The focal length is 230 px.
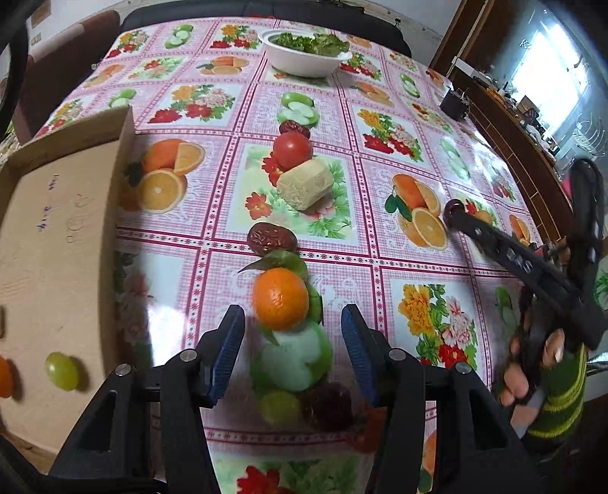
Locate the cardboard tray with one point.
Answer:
(57, 228)

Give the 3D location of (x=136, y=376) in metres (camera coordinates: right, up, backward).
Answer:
(-0.058, -0.048, -0.064)

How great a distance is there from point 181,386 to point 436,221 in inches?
9.63

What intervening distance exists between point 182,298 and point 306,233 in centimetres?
9.6

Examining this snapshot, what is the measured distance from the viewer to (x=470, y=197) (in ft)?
0.80

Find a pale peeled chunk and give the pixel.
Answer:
[306, 184]

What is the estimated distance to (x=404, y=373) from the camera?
0.211 ft

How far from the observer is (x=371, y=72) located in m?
0.35

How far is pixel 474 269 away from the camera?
0.19 m

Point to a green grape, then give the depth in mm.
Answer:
(279,407), 101 mm

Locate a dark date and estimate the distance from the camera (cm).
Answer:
(327, 405), 11.7 cm

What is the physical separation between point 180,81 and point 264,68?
0.13 metres

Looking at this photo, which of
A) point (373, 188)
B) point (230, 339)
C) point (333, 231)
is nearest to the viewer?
point (230, 339)

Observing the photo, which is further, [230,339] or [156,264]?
[156,264]

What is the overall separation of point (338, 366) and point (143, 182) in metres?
0.20

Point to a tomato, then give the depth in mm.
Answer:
(293, 150), 175 mm

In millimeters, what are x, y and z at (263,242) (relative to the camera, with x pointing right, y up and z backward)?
(-18, 4, -142)

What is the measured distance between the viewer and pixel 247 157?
192 millimetres

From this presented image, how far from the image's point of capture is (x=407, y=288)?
0.540 feet

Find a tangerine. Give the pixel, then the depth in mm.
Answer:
(280,298), 114 mm

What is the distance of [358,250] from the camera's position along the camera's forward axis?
0.17m

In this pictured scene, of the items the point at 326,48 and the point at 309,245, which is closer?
the point at 309,245

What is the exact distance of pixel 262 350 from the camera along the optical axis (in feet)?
0.42
